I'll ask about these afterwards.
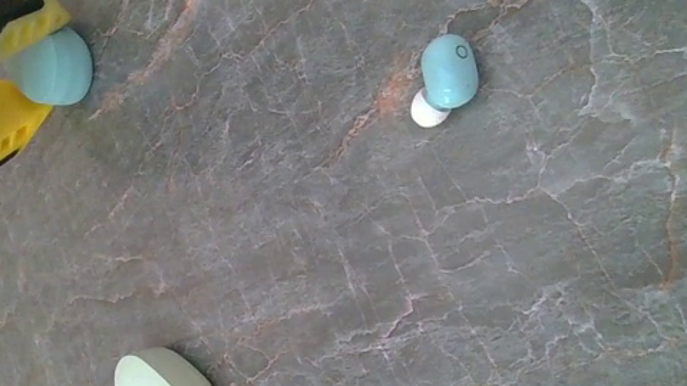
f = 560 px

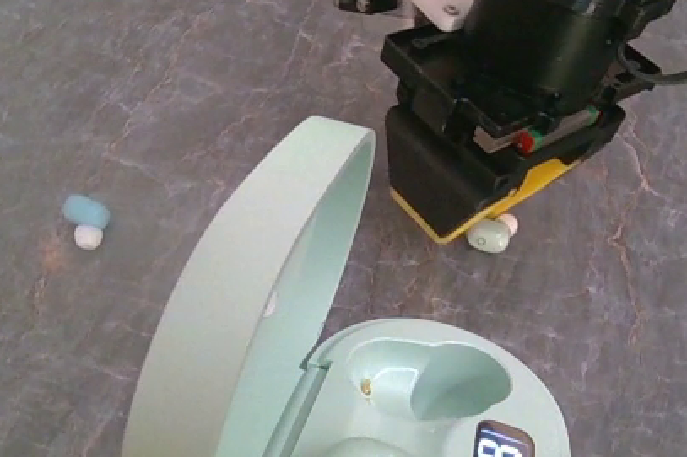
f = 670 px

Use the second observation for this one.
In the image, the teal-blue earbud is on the left.
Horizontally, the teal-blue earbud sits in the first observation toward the right.
